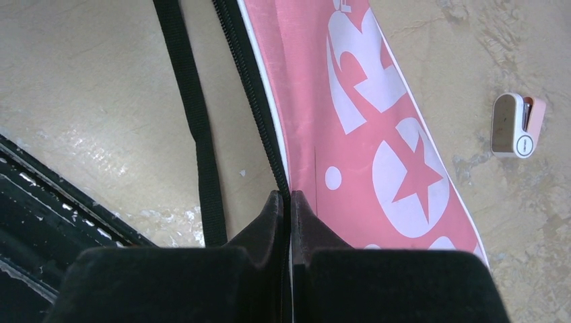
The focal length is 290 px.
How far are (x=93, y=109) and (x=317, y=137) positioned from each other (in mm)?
184

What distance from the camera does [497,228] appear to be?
32.0 centimetres

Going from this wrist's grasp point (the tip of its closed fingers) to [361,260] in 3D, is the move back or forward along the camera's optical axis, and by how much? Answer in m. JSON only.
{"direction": "back", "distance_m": 0.116}

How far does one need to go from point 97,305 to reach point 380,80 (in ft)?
0.911

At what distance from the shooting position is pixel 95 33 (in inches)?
9.16

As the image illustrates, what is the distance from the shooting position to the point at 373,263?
0.109ft

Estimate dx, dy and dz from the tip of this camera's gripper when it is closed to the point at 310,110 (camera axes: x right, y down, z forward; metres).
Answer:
(0.017, -0.059, 0.078)

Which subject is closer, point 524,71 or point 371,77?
point 371,77

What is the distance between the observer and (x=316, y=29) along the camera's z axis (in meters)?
0.234

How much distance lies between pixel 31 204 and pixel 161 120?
0.394 ft

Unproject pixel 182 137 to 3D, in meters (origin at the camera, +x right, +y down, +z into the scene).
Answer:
(-0.094, -0.025, 0.251)

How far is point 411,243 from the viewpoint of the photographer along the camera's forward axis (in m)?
0.286

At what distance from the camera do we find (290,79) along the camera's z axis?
0.214m

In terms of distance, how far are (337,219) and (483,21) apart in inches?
10.00

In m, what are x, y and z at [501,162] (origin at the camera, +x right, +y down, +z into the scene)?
(0.230, -0.004, 0.315)

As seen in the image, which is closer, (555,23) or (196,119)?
(196,119)

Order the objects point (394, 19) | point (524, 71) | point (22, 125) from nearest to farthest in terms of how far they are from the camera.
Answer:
point (22, 125) → point (394, 19) → point (524, 71)

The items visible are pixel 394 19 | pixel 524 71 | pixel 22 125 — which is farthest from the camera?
pixel 524 71

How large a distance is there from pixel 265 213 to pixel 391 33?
0.249 metres

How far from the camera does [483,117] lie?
1.004ft

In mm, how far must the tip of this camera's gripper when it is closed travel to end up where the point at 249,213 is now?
126

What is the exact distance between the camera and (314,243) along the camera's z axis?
8.1 cm

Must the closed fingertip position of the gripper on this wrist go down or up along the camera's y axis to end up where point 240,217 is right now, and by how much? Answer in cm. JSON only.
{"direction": "down", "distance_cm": 3.1}

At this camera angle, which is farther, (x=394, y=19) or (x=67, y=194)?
(x=394, y=19)

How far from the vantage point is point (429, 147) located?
29.2 cm

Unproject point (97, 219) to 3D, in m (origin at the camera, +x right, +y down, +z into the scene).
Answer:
(-0.162, 0.045, 0.242)

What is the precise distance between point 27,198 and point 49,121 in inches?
2.50
